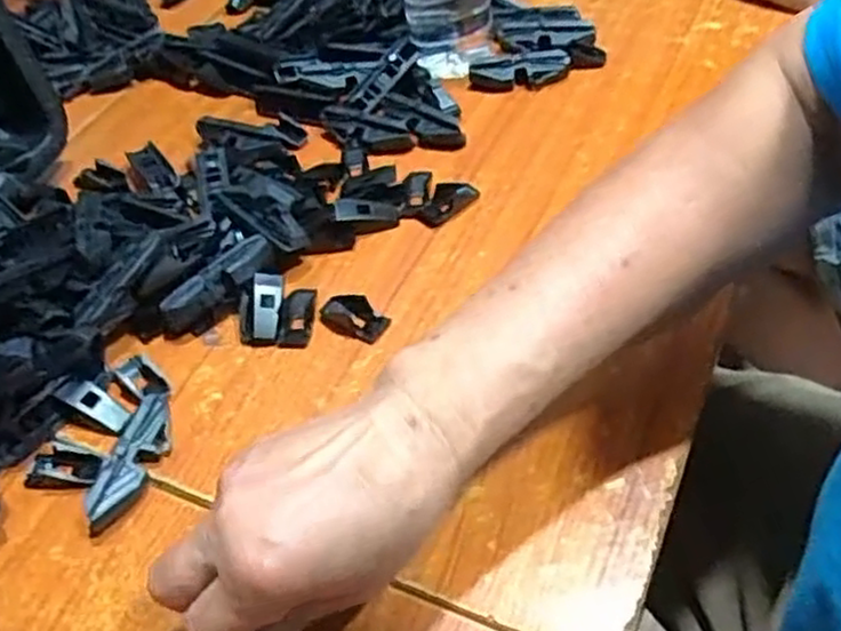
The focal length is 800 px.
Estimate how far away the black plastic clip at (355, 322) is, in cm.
45.9
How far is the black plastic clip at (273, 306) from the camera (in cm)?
46.3
